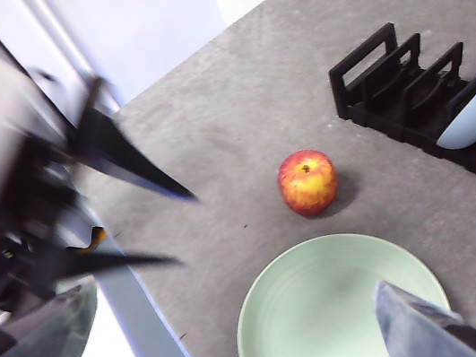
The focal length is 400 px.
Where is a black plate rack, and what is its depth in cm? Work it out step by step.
Location: (415, 116)
Opposite edges: (417, 146), (454, 45)
Span in pixels = sqrt((454 - 417)^2 + (146 - 45)^2) = 108 px
Physical span ≈ 12.6 cm
Distance from the camera = focal length * physical span / span in pixels = 400 * 12.6 / 108 = 46.7 cm
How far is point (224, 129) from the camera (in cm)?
67.7
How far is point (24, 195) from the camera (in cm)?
24.5
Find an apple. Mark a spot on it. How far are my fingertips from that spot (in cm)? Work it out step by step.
Where the fingertips would meet: pixel (238, 292), depth ≈ 13.4 cm
Apple: pixel (307, 175), depth ≈ 46.0 cm
Forward = object depth - fingertip depth = 46.0 - 13.4 = 32.6 cm
Right of the fingertips ≈ 7.9 cm
Down from the fingertips ≈ -7.0 cm
Distance = sqrt(forward^2 + right^2 + down^2) = sqrt(32.6^2 + 7.9^2 + (-7.0)^2) = 34.3 cm
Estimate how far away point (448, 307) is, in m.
0.360
